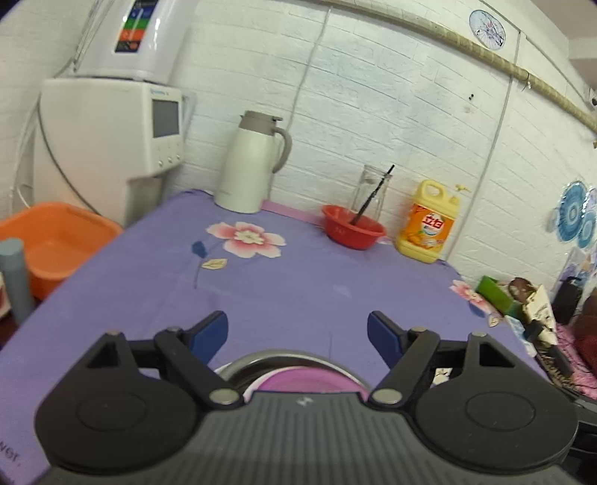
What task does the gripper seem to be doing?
It seems to be handling or reaching for a pink round item and a metal dish between its fingers.

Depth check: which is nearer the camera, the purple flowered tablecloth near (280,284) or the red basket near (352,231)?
The purple flowered tablecloth, by the look of it.

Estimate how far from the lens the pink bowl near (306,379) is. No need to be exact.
Roughly 192 millimeters.

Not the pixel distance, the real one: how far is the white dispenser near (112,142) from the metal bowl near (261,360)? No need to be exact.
About 602 millimeters, straight-line.

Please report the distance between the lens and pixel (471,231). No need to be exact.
Pixel (471,231) sits about 888 millimeters away.

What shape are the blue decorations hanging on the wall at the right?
Round, like discs

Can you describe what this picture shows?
A two-fingered gripper is in front of a table with a purple flowered cloth, holding a pale thermos jug, a red bowl with a glass and a yellow bottle, against a white brick wall.

